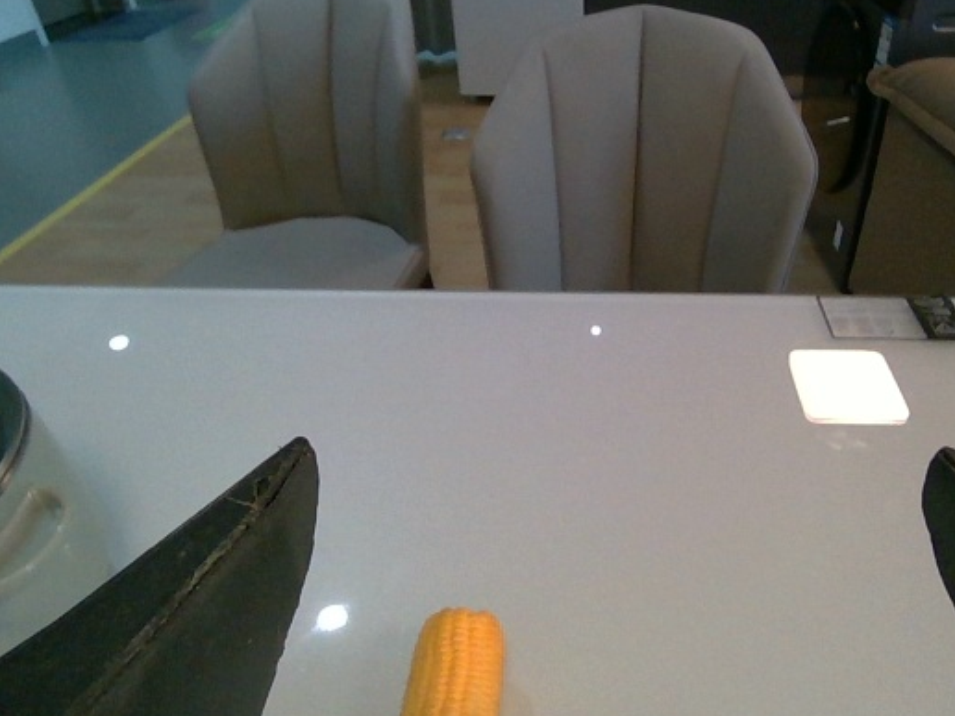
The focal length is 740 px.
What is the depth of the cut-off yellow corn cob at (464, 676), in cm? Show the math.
Actual span ≈ 4.9 cm
Edges: (409, 671), (505, 681)
Apparent span = √((505 - 409)² + (681 - 671)²) = 97 px
Distance = focal length × actual span / apparent span = 740 × 4.9 / 97 = 37.4 cm
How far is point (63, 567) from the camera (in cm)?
39.2
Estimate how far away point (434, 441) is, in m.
0.61
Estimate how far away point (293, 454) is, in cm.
9.4
